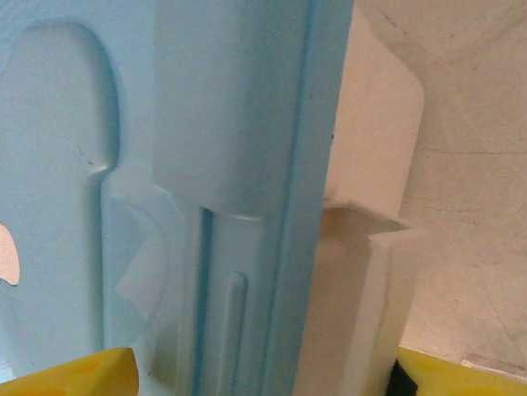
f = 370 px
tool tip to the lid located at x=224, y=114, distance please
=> 6.3 cm.
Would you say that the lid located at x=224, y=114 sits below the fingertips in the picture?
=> No.
